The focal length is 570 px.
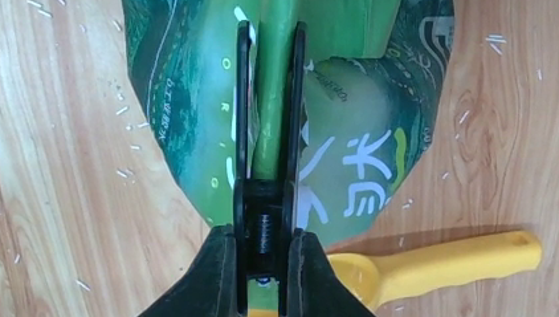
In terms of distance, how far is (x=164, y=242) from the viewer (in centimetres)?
36.8

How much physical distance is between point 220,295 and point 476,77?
0.947 feet

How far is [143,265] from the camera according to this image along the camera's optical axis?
1.220ft

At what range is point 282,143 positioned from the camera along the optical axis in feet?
0.48

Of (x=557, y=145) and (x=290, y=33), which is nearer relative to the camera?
(x=290, y=33)

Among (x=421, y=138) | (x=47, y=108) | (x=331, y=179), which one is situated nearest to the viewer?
(x=331, y=179)

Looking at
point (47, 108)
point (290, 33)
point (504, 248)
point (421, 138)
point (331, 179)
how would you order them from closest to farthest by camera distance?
point (290, 33) → point (331, 179) → point (421, 138) → point (47, 108) → point (504, 248)

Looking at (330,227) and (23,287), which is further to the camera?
(23,287)

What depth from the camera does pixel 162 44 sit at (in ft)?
0.74

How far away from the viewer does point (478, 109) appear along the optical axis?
35.4 cm

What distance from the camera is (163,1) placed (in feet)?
0.74

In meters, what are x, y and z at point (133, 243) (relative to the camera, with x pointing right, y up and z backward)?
(-0.095, -0.055, -0.365)

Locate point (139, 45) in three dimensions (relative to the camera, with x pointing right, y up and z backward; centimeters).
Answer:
(-6.1, 4.9, -24.6)

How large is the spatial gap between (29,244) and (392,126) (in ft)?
0.87

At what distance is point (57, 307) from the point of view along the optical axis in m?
0.38

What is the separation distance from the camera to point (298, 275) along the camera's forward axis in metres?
0.11

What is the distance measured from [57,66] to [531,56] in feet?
0.91

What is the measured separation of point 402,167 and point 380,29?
5.0cm

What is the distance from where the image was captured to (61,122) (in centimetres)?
33.3

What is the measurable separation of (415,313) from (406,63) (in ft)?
0.81

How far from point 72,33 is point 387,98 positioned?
0.20 meters

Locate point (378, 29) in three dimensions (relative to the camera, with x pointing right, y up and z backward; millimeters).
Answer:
(33, 43, -192)

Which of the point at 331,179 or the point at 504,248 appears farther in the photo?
the point at 504,248
